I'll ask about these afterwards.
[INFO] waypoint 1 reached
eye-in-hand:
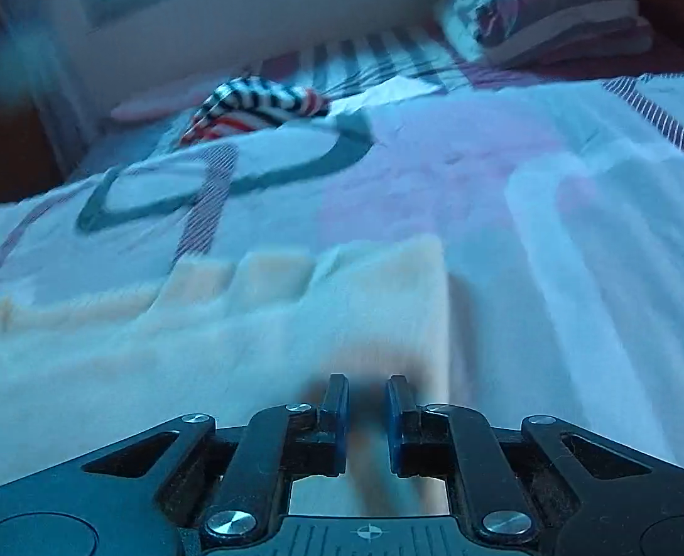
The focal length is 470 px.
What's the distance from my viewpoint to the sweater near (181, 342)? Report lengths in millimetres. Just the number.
209
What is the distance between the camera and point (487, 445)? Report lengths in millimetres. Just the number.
77
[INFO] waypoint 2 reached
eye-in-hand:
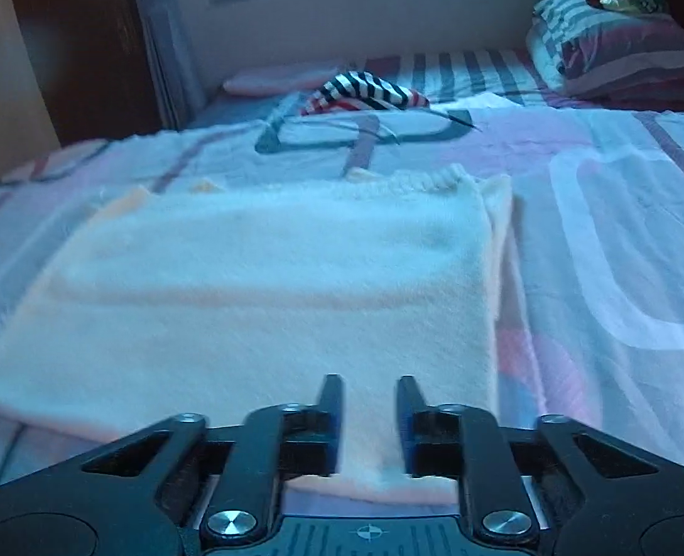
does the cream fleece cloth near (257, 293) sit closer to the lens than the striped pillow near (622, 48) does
yes
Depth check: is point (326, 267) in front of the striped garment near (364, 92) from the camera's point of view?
yes
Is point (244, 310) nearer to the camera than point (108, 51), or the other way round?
point (244, 310)
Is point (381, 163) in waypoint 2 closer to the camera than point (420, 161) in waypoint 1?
no
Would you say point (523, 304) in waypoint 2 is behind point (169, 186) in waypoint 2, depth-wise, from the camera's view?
no
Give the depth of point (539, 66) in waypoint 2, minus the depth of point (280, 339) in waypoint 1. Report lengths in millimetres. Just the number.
1215
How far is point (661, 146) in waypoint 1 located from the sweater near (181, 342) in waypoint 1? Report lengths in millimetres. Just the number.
307
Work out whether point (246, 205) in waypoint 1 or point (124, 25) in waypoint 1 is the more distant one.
point (124, 25) in waypoint 1
